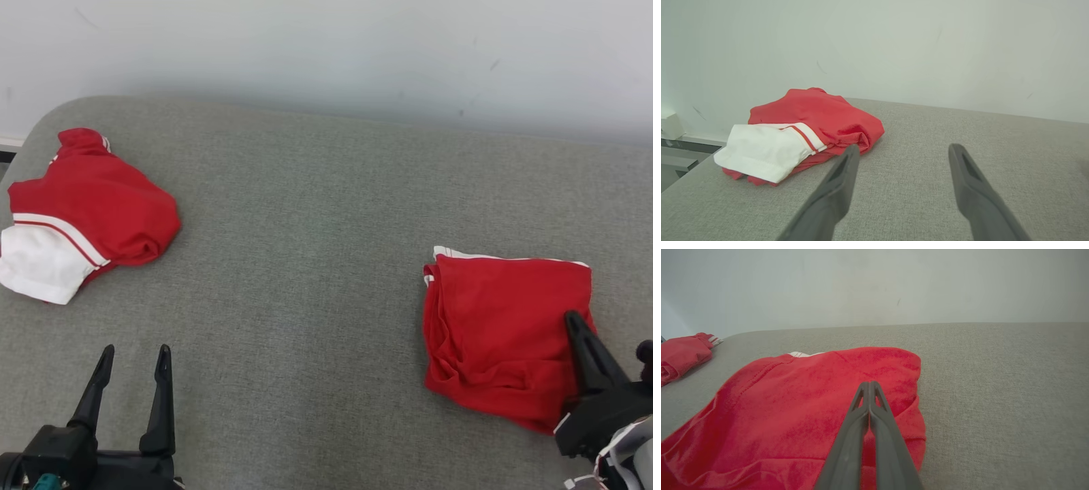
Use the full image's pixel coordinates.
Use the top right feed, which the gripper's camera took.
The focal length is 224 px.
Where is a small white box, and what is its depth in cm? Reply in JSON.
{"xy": [663, 124], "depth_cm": 73.2}
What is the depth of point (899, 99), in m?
0.646
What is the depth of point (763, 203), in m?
0.233
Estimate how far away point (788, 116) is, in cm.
29.9
